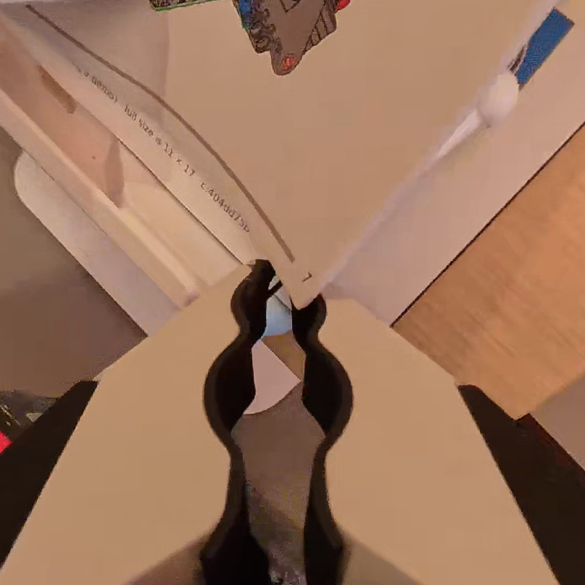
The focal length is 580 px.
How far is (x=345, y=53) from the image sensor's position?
0.126m

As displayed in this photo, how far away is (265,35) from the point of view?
0.136 m

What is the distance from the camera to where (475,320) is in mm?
137

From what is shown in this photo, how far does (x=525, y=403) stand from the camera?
138 millimetres

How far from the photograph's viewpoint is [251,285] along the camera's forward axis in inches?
4.80

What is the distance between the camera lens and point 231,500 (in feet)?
0.239

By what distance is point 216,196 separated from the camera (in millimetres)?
157

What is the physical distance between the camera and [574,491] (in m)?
0.076

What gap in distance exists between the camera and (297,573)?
0.196 m
